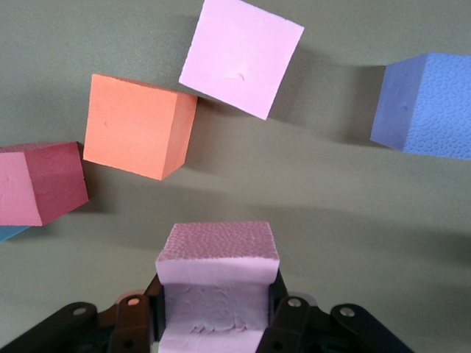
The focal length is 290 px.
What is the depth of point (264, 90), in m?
0.181
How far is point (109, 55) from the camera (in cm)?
24.3
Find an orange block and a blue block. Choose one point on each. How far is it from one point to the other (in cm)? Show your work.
Orange block: pixel (140, 124), depth ≈ 19.5 cm
Blue block: pixel (422, 118), depth ≈ 17.8 cm
Gap in the image plane ≈ 18.3 cm
Depth gap = 19.5 - 17.8 = 1.7 cm
Total distance = √(gap in the image plane² + depth gap²) = √(18.3² + 1.7²) = 18.4 cm
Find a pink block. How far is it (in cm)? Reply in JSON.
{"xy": [41, 174], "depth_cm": 22.4}
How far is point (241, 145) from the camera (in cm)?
25.2
